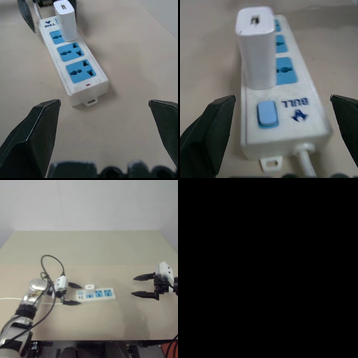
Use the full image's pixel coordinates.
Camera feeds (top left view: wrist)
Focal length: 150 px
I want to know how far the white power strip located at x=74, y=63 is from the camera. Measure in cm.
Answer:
21.4 cm
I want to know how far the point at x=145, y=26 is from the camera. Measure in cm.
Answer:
31.5 cm
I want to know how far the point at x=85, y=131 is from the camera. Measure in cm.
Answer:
19.0 cm
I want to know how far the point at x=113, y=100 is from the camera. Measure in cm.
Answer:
21.6 cm
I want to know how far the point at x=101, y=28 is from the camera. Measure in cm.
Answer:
30.6 cm
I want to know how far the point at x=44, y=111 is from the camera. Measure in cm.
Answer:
7.5 cm
